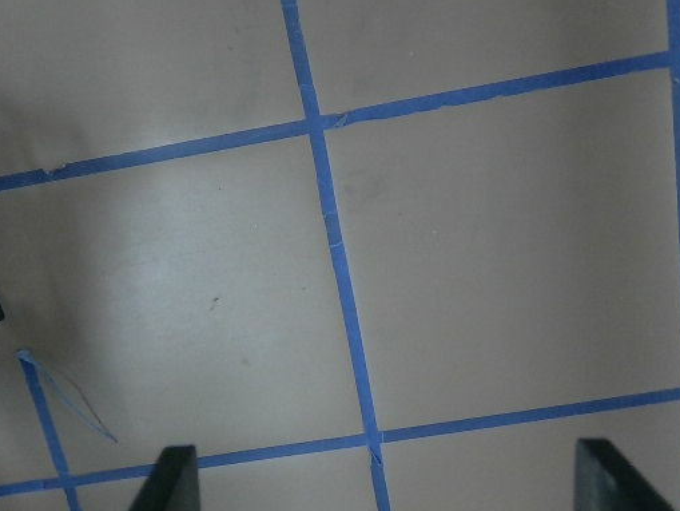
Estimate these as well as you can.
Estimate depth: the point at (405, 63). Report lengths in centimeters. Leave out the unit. 40.4
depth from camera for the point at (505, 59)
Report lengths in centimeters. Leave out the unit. 40.1
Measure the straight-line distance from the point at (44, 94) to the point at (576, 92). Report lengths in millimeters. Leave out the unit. 355
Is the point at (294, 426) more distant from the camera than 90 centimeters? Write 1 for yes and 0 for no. 0
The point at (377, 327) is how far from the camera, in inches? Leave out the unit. 18.0
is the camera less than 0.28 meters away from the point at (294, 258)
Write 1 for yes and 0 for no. 0
